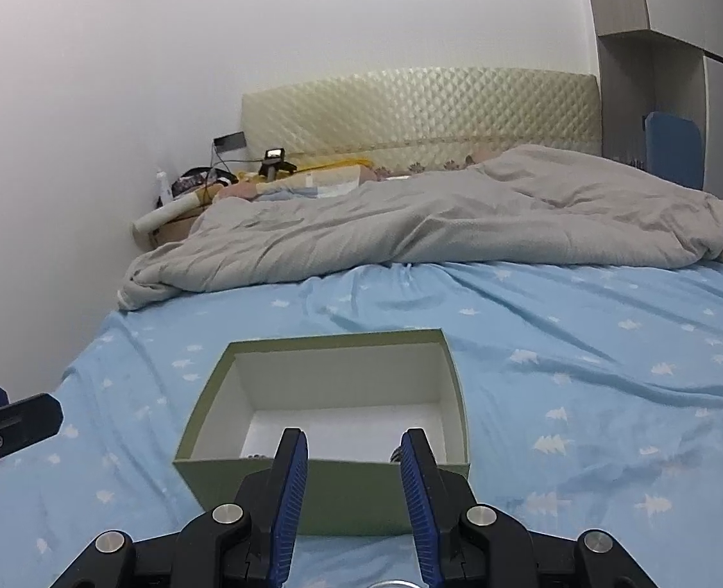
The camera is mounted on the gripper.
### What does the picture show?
A gripper's two fingers point toward an open box on a bed with a rumpled grey blanket and a padded headboard.

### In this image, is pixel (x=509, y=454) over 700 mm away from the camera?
no

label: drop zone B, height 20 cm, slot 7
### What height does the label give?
20 cm

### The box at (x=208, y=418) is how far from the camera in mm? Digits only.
349

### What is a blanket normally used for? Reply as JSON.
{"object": "blanket", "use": "keeping warm in bed"}

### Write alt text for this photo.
An open green box with a white interior sits on a blue bed sheet in front of a robot gripper.

